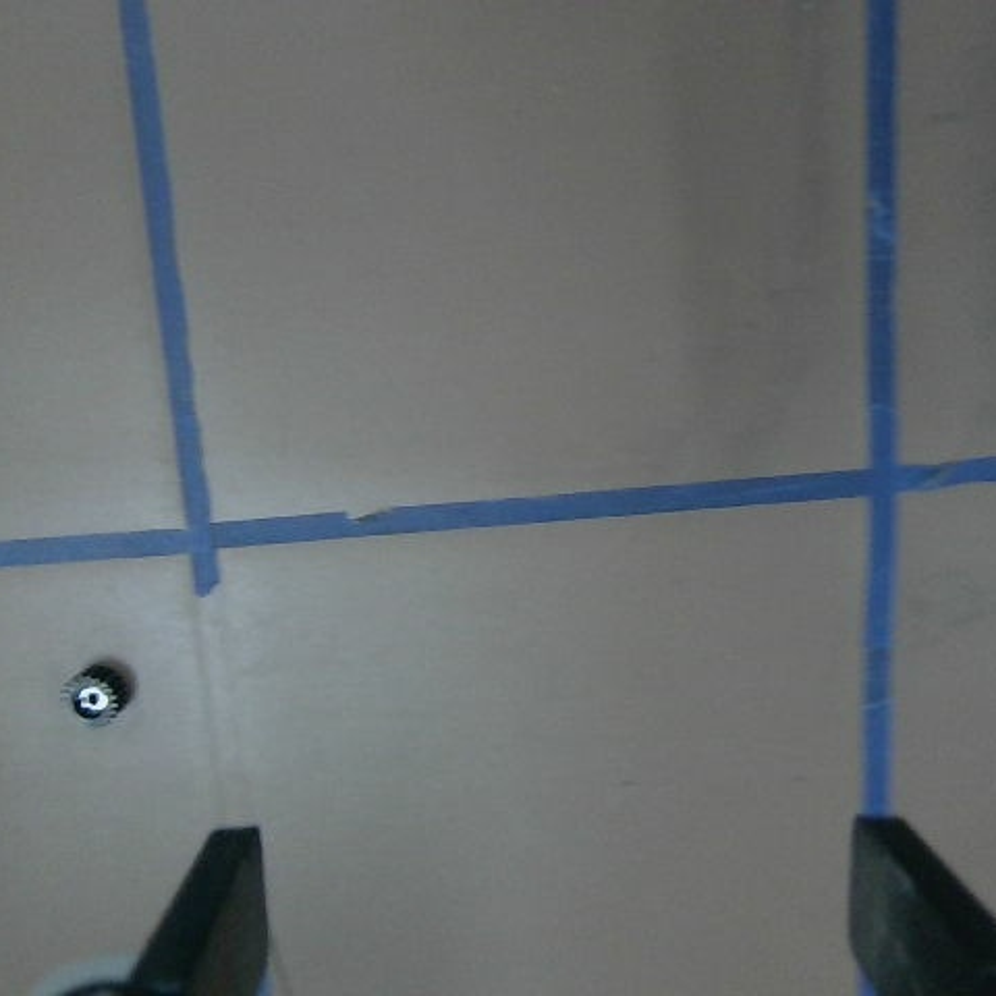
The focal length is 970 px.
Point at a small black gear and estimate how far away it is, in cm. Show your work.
Position in the image: (94, 694)
Endpoints: (76, 713), (119, 671)
Size in pixels = √((119 − 76)² + (713 − 671)²) = 60 px
True size ≈ 2.3 cm
Depth = focal length × true size / size in pixels = 970 × 2.3 / 60 = 37.2 cm
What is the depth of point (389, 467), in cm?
34.9
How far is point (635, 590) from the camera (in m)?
0.35
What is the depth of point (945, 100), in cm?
31.7
